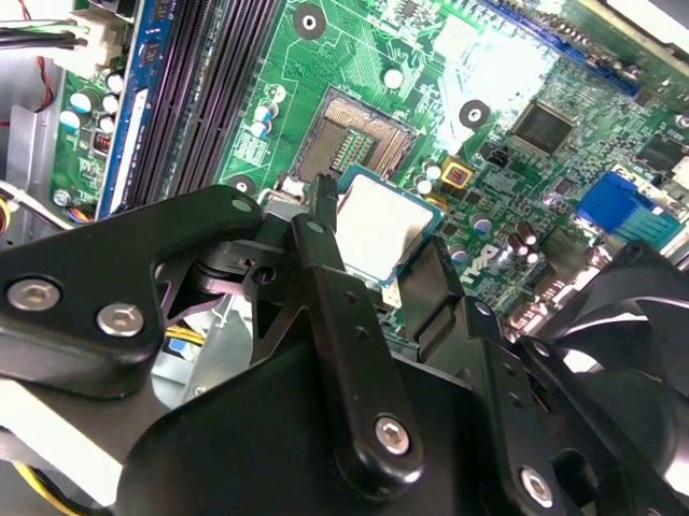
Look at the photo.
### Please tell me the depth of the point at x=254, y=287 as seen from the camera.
0.109m

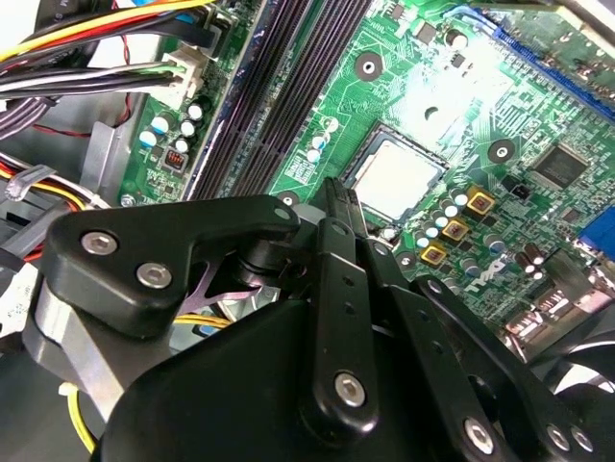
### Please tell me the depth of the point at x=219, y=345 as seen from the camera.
0.068m

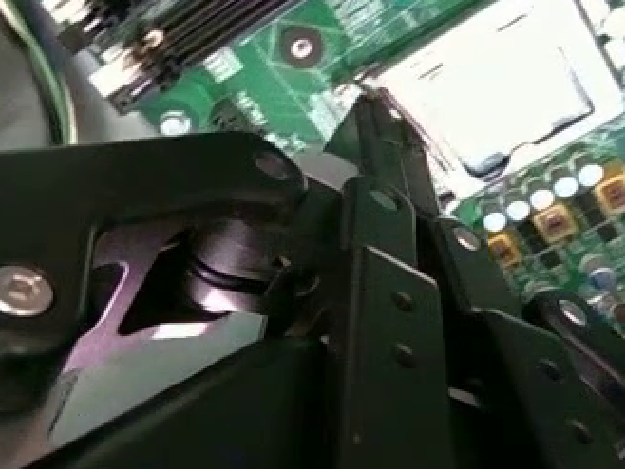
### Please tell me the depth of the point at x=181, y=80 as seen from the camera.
0.207m

